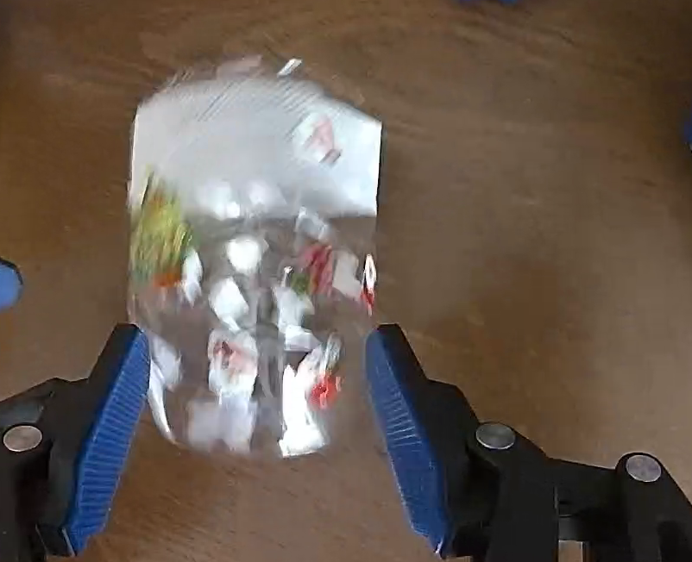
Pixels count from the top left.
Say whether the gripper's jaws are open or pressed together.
open
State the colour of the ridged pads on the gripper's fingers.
blue
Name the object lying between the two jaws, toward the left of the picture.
a clear plastic bag with printed designs
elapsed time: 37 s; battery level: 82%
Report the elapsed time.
37 s
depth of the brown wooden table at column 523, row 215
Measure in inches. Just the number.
5.7
